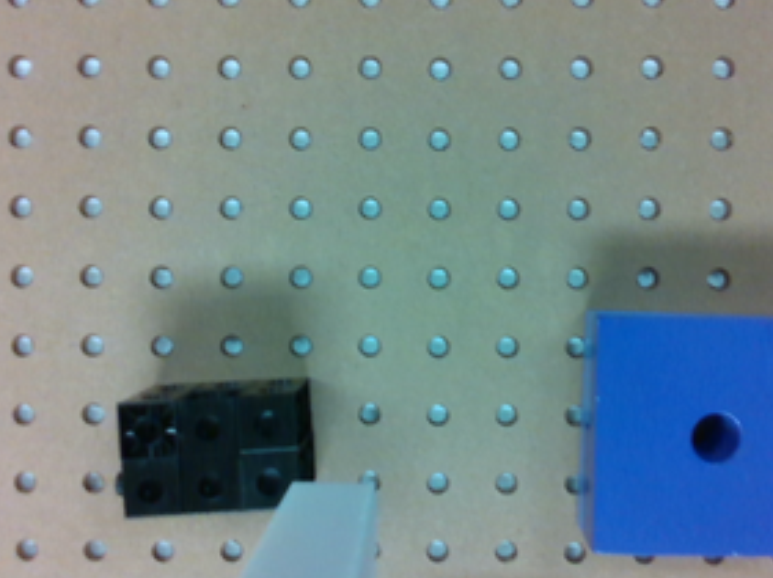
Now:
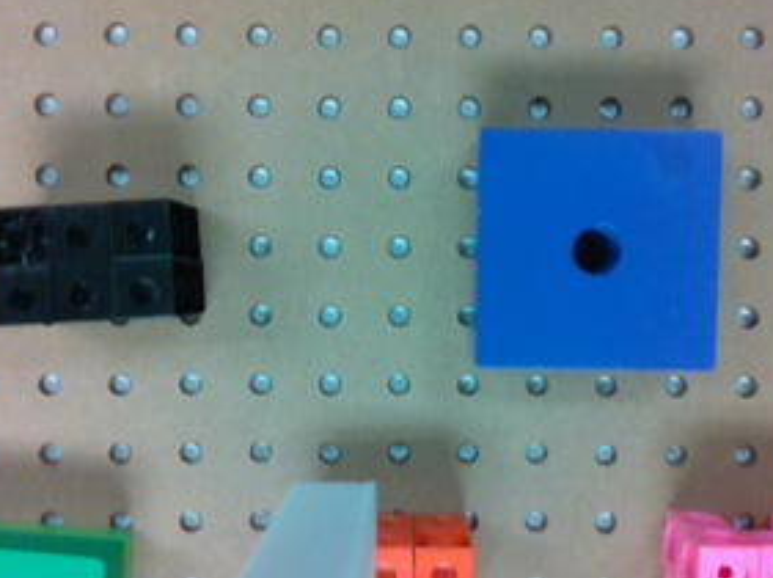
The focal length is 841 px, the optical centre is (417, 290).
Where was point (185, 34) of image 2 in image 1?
[298, 206]
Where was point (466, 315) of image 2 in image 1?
[573, 482]
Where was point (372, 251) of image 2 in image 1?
[480, 419]
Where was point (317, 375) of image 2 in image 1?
[425, 542]
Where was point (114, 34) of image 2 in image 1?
[228, 207]
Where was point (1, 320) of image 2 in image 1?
[129, 511]
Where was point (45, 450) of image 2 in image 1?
out of view
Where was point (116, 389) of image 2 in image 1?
[228, 555]
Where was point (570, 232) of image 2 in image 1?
[689, 419]
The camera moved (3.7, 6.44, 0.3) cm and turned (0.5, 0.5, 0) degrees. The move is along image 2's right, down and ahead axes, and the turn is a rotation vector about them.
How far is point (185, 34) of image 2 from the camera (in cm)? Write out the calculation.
Same point in image 1: (298, 206)
Lens distortion: small
Corrected for the turn = (298, 206) rotated by (-0.5, -0.5, 0) degrees = (291, 213)
Parallax in y = 213 - 34 = 179 px
Pixels from centre = 213 - 290 = -77 px
Depth = (focal length · move down - pixels from centre · move ahead) / parallax = (841 · 6.44 - (-77) · 0.3) / 179 = (5416.04 - (-23.1)) / 179 = 5439.14 / 179 = 30.4 cm
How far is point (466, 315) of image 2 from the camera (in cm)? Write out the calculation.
Same point in image 1: (573, 482)
Lens distortion: small
Corrected for the turn = (573, 482) rotated by (-0.5, -0.5, 0) degrees = (566, 489)
Parallax in y = 489 - 315 = 174 px
Pixels from centre = 489 - 290 = 199 px
Depth = (focal length · move down - pixels from centre · move ahead) / parallax = (841 · 6.44 - 199 · 0.3) / 174 = (5416.04 - 59.7) / 174 = 5356.34 / 174 = 30.8 cm
